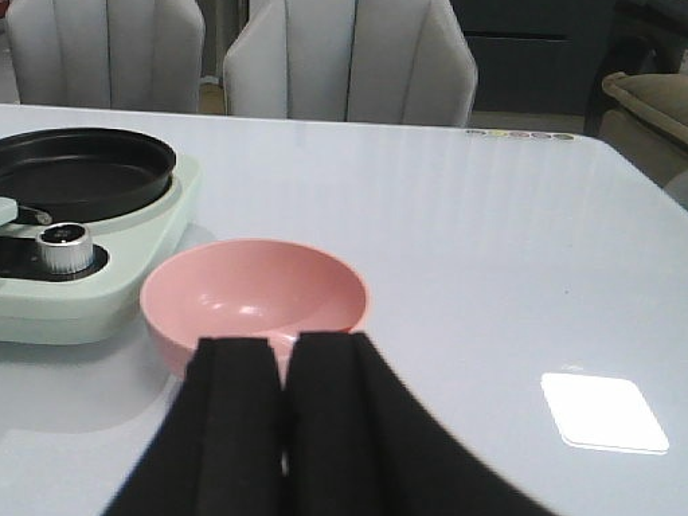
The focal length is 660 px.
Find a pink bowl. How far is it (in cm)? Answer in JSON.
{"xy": [269, 289], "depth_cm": 43.8}
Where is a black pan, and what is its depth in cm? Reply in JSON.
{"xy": [81, 175], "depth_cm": 55.1}
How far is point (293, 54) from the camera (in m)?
1.331
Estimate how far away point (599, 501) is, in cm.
32.9
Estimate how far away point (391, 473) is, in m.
0.077
